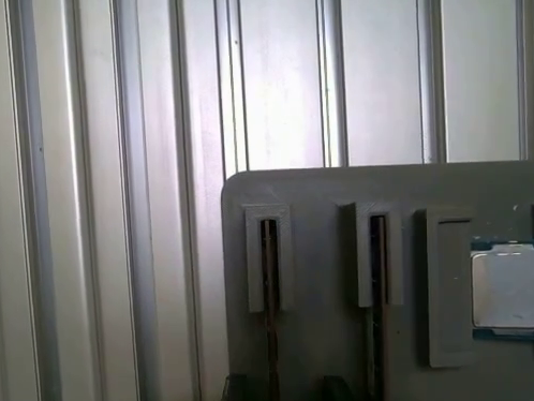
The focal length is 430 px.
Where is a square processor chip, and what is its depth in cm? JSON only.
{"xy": [520, 279], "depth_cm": 15.3}
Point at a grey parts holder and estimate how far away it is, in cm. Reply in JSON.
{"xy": [528, 398], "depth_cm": 16.4}
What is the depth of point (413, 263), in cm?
15.8
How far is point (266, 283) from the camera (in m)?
0.143
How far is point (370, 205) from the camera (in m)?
0.138
